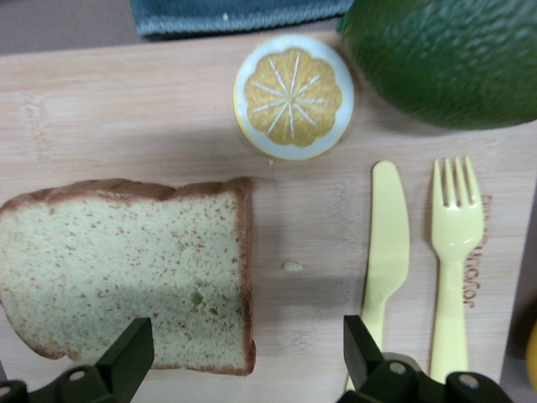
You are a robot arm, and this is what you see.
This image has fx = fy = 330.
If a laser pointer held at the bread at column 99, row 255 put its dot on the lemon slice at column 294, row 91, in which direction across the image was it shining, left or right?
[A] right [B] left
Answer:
A
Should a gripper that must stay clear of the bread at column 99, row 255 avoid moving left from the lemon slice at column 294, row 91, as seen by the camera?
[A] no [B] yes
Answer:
B
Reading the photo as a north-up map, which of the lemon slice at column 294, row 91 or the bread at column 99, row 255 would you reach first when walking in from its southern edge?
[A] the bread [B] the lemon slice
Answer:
A
